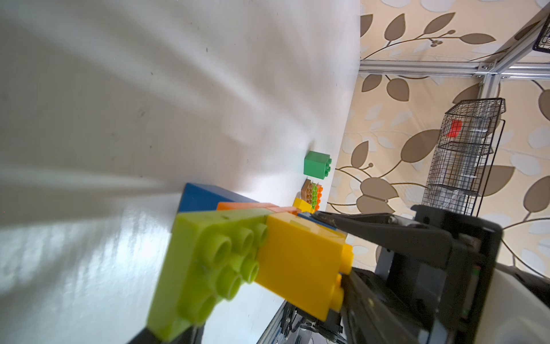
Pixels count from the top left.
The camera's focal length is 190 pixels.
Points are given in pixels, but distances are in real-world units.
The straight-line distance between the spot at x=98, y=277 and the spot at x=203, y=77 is 0.107 m.
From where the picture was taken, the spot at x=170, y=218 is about 0.115 m away.
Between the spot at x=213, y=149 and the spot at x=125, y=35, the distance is 0.070 m.
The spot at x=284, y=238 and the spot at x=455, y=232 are 0.147 m apart.
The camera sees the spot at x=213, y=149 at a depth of 0.133 m.
